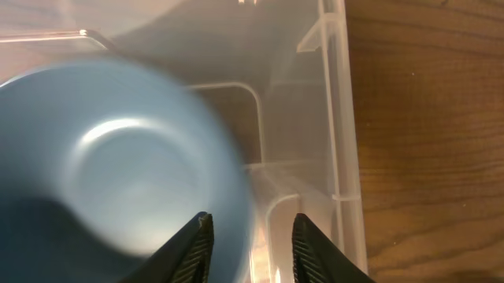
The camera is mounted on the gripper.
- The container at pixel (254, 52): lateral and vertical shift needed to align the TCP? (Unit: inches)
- Right by 0.1 inches, up by 2.0 inches
